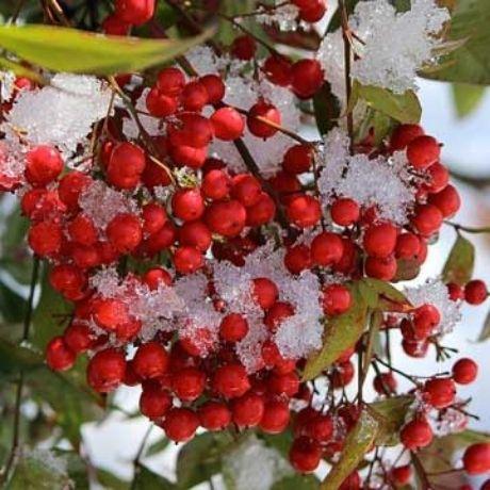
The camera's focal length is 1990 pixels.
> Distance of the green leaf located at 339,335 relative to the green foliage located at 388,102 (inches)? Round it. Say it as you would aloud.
two inches
